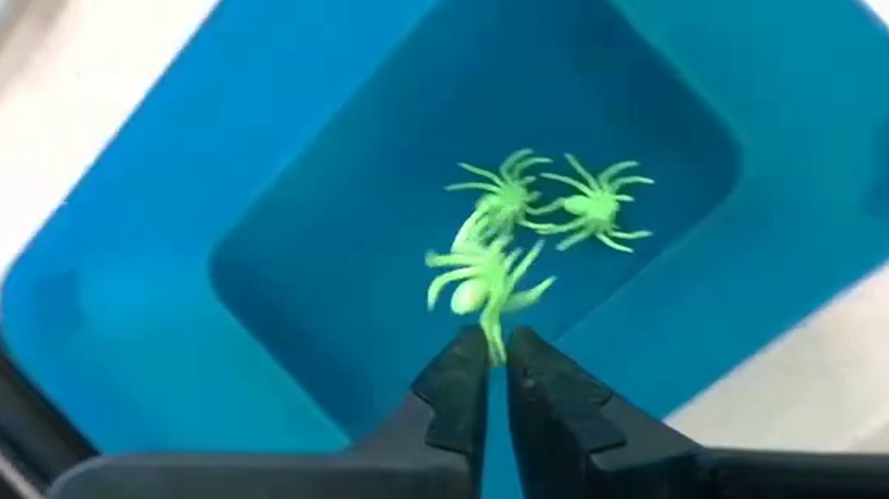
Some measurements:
Which direction, right or left, takes the gripper closer to the green spider @ (593,204)? right
Is the shortest distance from the yellow-green spider @ (504,204) to the gripper's pointing ray greater than 4.3 cm? Return a boolean. false
